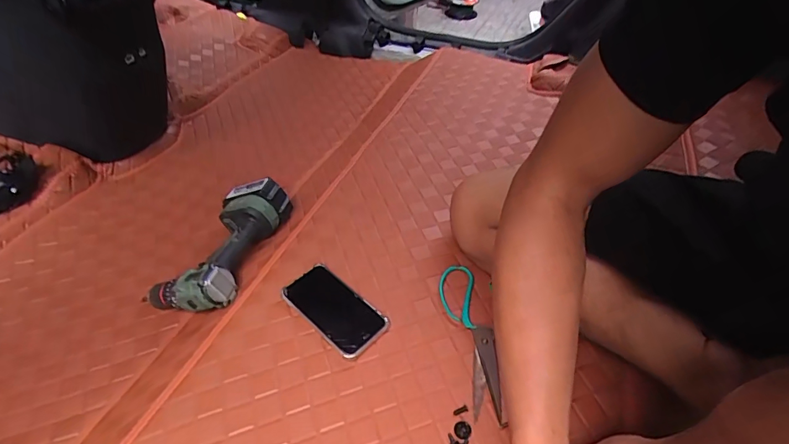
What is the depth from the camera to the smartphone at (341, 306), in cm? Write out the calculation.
Edge pixels: (301, 275), (371, 344)
Real size across the view ≈ 13.6 cm
Size in the image = √((371 − 301)² + (344 − 275)²) = 98 px
Focal length ≈ 430 px
Distance = focal length × real size ÷ size in the image = 430 × 13.6 ÷ 98 = 59.7 cm
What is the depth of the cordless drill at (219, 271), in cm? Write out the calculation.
Edge pixels: (271, 178), (163, 310)
Real size across the view ≈ 29.0 cm
Size in the image = √((271 − 163)² + (310 − 178)²) = 171 px
Distance = focal length × real size ÷ size in the image = 430 × 29.0 ÷ 171 = 72.9 cm
